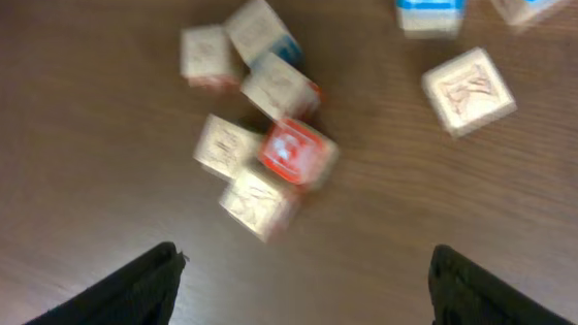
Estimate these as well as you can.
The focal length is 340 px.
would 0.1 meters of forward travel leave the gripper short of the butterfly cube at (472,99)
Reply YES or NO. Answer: NO
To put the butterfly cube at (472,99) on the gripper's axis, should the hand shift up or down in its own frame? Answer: The gripper should go up.
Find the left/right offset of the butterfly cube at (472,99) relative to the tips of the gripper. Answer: From here, 8.3 centimeters to the right.
